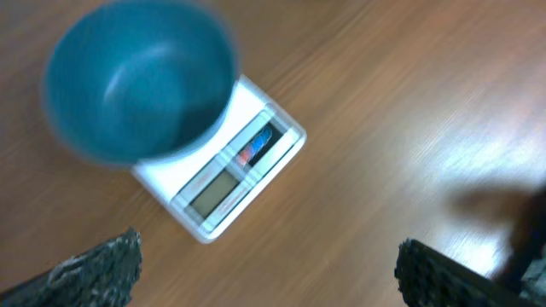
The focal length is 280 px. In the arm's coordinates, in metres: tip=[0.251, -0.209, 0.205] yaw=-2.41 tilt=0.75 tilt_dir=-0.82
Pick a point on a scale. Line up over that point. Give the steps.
Scale: pixel (206, 182)
Going straight down, the gripper lands at: (274, 241)
Error right in the image ≈ -0.074 m
Error up in the image ≈ 0.060 m
Image right, in the arm's axes = (cos(yaw), sin(yaw)) = (cos(-2.41), sin(-2.41)) = (-0.744, -0.668)
Image up, in the arm's axes = (-sin(yaw), cos(yaw)) = (0.668, -0.744)
Move = error right * image right + error up * image up = -0.074 * (-0.744, -0.668) + 0.060 * (0.668, -0.744) = (0.095, 0.005) m
New position = tip + move = (0.251, -0.209) + (0.095, 0.005) = (0.346, -0.204) m
Length of the move = sqrt(0.095^2 + 0.005^2) = 0.095 m
Lined up before the move (within 0.02 m)? 0.095 >= 0.02, so no
